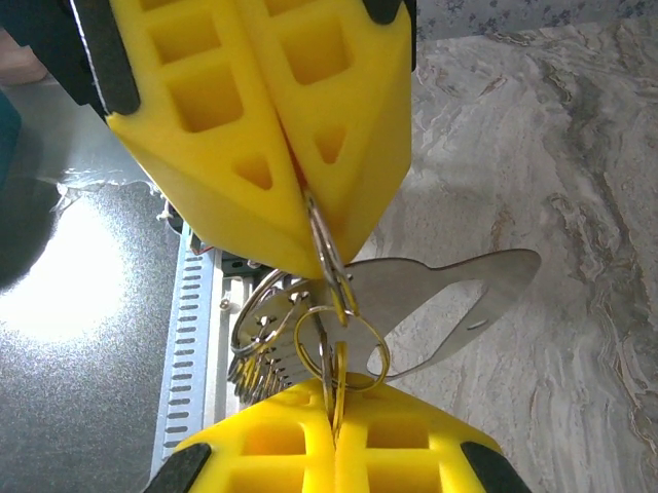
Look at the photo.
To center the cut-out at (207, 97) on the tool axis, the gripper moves 2.1 cm left and 6.6 cm up.
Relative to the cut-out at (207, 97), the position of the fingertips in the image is lower.
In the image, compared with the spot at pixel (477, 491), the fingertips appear higher.
